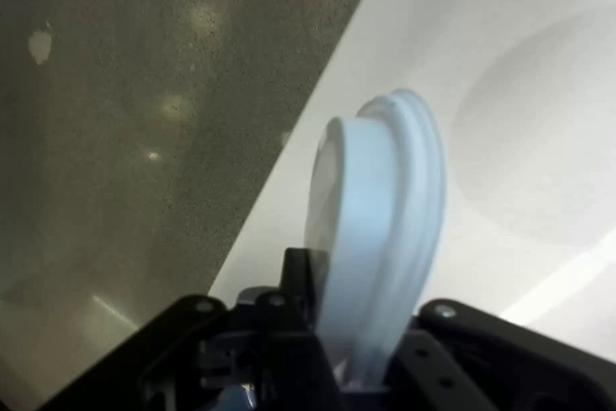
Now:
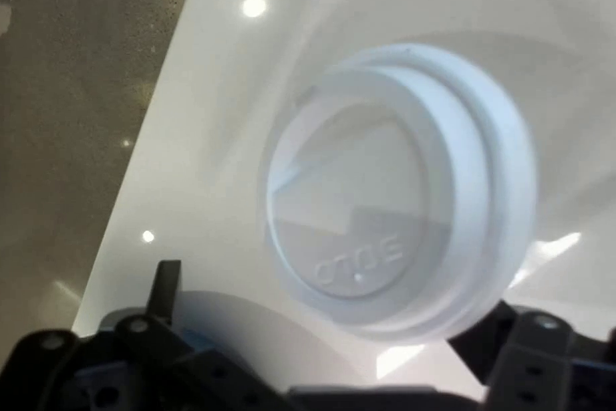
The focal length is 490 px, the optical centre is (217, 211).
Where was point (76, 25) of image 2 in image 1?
[115, 48]
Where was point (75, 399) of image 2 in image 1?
on the gripper
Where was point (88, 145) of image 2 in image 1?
[130, 163]
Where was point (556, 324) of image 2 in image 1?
on the gripper
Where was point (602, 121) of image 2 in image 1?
out of view
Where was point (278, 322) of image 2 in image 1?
hidden
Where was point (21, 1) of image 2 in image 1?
[60, 29]
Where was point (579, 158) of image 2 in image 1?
out of view
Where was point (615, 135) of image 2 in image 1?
out of view
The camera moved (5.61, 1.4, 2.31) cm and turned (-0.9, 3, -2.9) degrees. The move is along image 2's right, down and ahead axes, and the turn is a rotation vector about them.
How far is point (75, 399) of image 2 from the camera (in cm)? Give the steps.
Same point in image 1: it moves with the camera, so can't triangulate
Depth by eye ≈ 11.1 cm
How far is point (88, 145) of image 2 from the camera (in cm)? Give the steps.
Same point in image 1: (130, 163)
Lens distortion: small
Corrected for the turn = (130, 163) rotated by (0.9, -3, 2.9) degrees = (106, 150)
Shift in x = 106 - 88 = 18 px
Pixels from centre = 106 - 217 = -111 px
Depth = (focal length × move right - pixels from centre × move ahead) / shift = (490 × 5.61 - (-111) × 2.31) / 18 = (2748.9 - (-256.41)) / 18 = 3005.31 / 18 = 167.0 cm
